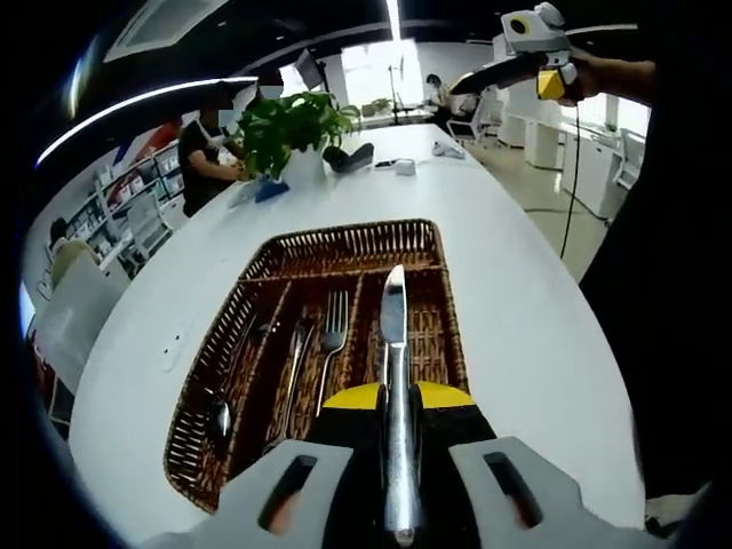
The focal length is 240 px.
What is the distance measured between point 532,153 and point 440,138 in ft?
8.55

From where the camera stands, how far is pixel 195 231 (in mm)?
625

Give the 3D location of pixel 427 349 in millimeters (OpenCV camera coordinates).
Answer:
(36, 64, 222)

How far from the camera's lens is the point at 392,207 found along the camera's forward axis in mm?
462

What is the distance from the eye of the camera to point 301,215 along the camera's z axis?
505 mm

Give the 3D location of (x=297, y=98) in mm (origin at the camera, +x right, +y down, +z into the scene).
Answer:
(-246, -492, 477)

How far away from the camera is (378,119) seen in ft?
8.98

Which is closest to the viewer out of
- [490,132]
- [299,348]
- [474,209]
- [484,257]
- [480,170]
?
[299,348]

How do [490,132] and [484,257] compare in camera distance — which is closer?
[484,257]

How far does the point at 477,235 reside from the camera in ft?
1.17

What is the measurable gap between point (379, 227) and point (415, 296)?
0.11 m

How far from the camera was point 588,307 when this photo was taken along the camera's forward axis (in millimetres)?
223

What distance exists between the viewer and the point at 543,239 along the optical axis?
1.084 feet

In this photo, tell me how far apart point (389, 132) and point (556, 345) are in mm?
1580

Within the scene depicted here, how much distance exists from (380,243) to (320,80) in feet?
6.67

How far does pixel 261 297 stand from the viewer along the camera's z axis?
0.27 meters

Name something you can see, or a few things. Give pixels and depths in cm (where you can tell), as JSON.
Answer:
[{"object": "white tabletop", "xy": [526, 286], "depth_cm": 26.5}, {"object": "spoon", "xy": [222, 406], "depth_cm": 17.4}, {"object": "fork", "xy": [333, 332], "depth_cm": 23.9}, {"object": "table knife", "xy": [394, 378]}, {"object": "wicker cutlery tray", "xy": [355, 238], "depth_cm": 32.7}]

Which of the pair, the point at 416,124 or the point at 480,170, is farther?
the point at 416,124
